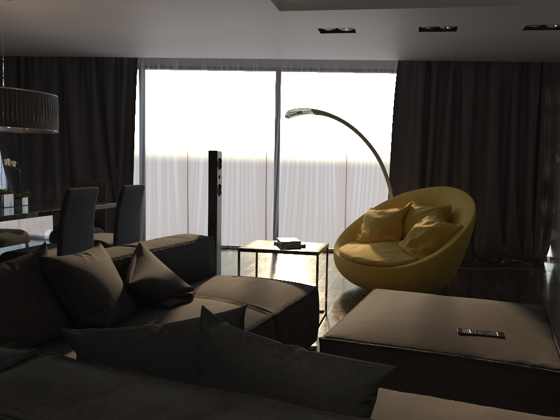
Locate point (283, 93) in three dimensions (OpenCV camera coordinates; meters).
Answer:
(0.05, -1.57, 6.70)

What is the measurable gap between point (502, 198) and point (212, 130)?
399 cm

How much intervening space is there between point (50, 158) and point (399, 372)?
20.9 feet

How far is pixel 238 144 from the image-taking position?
692 centimetres

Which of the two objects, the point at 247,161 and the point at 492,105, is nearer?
the point at 492,105

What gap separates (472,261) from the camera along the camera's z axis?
6.27 metres

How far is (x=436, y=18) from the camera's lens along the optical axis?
4260 mm

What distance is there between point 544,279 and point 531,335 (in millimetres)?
3448

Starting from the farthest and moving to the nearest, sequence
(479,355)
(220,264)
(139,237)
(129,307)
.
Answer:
(139,237), (220,264), (129,307), (479,355)

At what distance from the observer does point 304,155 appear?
676 cm

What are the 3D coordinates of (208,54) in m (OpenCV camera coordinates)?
(-0.86, -1.89, 6.19)

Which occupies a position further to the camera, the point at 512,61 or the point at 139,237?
the point at 512,61

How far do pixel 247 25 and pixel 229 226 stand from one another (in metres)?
3.02

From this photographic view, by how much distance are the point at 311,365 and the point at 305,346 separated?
2000mm

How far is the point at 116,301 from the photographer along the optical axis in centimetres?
234

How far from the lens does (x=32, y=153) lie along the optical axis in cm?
716

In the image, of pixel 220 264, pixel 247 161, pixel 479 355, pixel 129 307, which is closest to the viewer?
pixel 479 355

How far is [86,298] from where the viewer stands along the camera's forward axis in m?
2.23

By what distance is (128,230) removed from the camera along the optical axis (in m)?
4.63

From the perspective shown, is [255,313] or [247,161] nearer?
[255,313]

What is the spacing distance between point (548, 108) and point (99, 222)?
543cm

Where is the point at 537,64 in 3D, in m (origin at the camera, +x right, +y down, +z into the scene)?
(3.14, -1.78, 5.79)

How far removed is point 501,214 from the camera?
6226 mm
